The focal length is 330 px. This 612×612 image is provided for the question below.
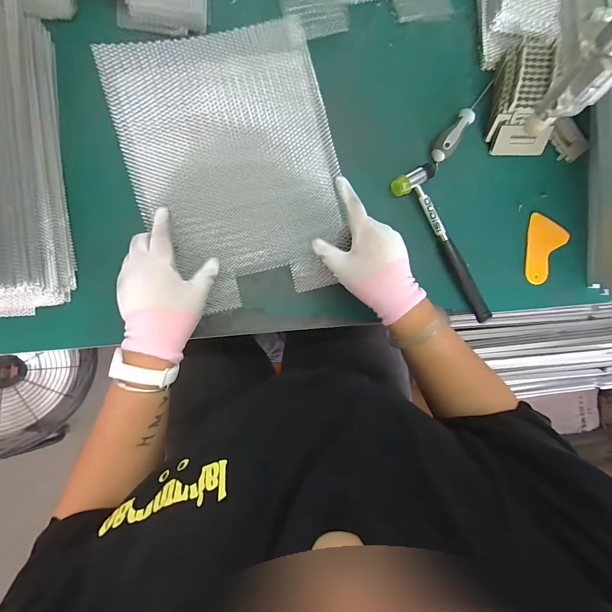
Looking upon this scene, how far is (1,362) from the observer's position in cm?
79.9

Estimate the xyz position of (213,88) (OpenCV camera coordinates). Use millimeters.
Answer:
(-115, -271, 414)

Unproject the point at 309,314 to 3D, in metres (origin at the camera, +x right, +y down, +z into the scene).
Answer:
(0.005, 0.011, 0.464)

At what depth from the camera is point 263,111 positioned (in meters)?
0.424

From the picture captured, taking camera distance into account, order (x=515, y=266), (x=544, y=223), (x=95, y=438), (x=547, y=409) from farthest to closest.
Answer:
(x=547, y=409)
(x=515, y=266)
(x=544, y=223)
(x=95, y=438)

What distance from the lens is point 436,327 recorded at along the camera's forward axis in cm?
38.4

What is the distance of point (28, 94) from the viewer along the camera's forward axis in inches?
15.11

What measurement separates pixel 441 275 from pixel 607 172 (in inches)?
10.82

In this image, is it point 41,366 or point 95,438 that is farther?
point 41,366

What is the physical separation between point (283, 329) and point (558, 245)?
0.434 metres

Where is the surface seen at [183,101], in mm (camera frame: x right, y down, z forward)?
(-150, -251, 409)

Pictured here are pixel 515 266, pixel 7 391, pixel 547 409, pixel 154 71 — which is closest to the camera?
pixel 154 71

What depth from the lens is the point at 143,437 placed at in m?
0.355

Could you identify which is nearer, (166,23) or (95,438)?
(95,438)

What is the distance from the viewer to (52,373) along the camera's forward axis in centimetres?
87.6

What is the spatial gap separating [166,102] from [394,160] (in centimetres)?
31.8

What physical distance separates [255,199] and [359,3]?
32.6 centimetres

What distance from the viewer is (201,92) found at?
0.412 metres

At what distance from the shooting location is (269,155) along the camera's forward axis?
1.429 ft

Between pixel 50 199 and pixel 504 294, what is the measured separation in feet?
2.255

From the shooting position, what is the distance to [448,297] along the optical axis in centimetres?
49.6

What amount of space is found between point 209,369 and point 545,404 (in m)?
0.990

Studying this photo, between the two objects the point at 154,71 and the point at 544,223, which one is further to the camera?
the point at 544,223
